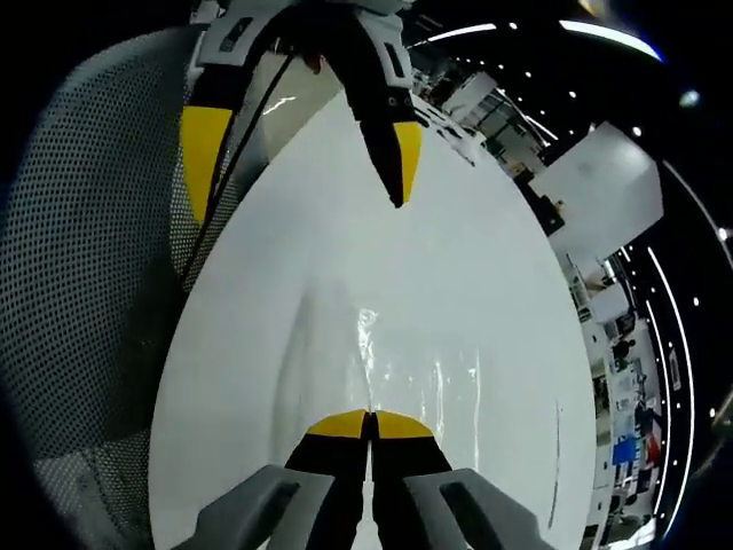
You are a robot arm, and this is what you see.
[request] What depth does the camera see the spot at pixel (x=464, y=325) at?
[reply] 263 mm.
[request] which is nearer, the spot at pixel (x=255, y=290) or the spot at pixel (x=538, y=186)
[reply] The spot at pixel (x=255, y=290).
[request] How far apart are the spot at pixel (x=221, y=225) and the spot at pixel (x=464, y=325) in real space, point to point?
[reply] 268 mm.
[request] Which is closer to the camera if you compare the spot at pixel (x=221, y=225) and the spot at pixel (x=519, y=405)?
[reply] The spot at pixel (x=221, y=225).
